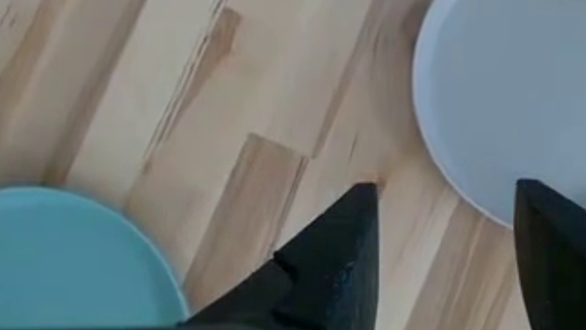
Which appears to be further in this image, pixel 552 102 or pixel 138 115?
pixel 138 115

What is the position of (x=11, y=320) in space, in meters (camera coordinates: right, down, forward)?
(-0.160, 0.088, 0.384)

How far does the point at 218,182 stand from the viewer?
0.368 m

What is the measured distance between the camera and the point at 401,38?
0.350 meters

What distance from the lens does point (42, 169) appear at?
0.379 metres

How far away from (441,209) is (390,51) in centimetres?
10.1

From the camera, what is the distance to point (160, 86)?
36.8 centimetres

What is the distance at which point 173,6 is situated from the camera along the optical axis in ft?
1.197

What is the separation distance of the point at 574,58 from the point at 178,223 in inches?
10.24

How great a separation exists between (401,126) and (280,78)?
79 millimetres

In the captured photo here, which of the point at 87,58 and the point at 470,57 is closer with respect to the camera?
the point at 470,57

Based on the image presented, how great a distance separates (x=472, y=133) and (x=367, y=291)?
28.5 centimetres

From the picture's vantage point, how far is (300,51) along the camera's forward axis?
357 millimetres

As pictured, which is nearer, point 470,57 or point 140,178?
point 470,57

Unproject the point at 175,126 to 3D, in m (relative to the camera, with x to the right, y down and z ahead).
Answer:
(-0.068, -0.024, 0.369)

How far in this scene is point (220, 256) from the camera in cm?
37.0

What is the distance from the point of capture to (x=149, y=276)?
369 mm

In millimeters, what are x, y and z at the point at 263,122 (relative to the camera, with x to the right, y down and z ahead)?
(-16, -26, 362)

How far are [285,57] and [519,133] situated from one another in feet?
0.492

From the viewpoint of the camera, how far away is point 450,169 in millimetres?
350
